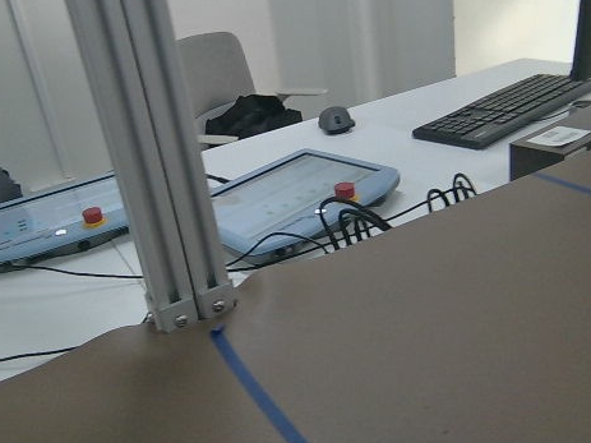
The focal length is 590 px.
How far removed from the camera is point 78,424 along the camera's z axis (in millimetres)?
362

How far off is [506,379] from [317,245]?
1.155ft

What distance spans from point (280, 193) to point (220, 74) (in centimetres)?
104.4

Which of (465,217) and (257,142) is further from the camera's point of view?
(257,142)

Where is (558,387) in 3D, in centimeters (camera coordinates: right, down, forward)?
(15.4, 9.7, 36.3)

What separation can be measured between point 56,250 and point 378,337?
51.3 cm

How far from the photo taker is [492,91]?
1122mm

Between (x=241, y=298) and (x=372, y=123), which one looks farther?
(x=372, y=123)

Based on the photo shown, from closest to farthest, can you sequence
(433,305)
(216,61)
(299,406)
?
(299,406), (433,305), (216,61)

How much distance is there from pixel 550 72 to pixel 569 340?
3.099 feet

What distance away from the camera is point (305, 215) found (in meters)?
0.75

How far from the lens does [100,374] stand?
0.40 metres

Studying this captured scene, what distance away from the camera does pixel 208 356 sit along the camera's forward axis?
40.7cm

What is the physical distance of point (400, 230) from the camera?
53.8 cm

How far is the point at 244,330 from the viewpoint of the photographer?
0.43 metres

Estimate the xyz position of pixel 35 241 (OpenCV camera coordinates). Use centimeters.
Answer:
(-34.7, 2.8, 76.9)

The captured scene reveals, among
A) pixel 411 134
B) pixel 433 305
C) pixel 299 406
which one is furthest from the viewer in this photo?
pixel 411 134

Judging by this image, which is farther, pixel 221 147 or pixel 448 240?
pixel 221 147

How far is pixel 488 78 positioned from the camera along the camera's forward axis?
3.919ft

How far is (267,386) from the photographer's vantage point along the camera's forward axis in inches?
14.95

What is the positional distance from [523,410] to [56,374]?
29.9cm

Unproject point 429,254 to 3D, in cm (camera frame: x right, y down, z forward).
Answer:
(11.0, 2.7, 49.9)

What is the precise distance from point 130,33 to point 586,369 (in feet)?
1.15
